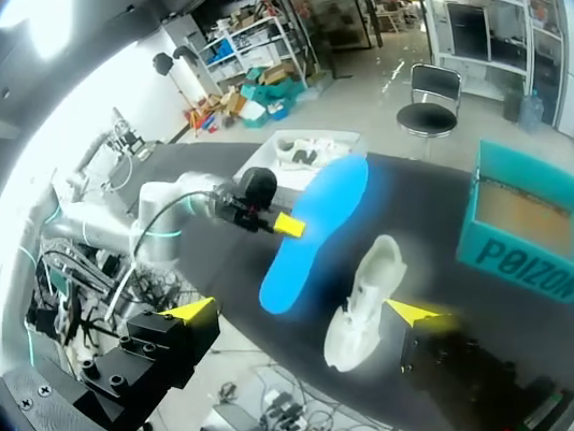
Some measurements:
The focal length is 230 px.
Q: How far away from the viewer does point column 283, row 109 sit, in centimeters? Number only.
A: 290.0
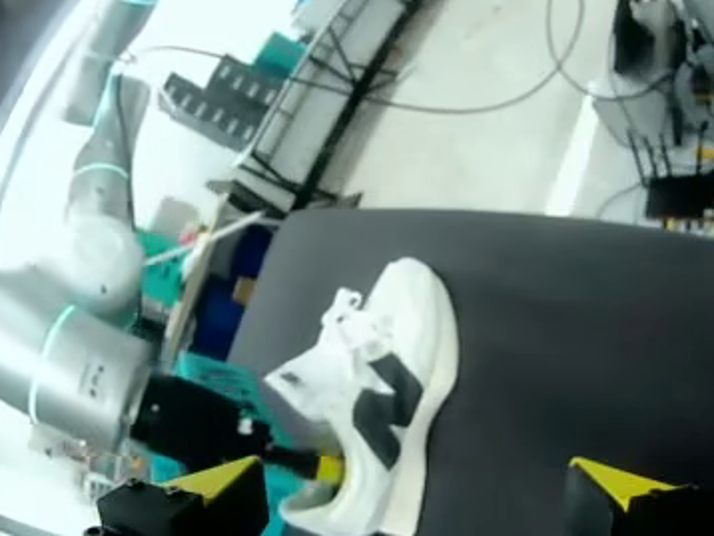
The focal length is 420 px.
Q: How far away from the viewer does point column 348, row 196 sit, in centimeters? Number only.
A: 287.8
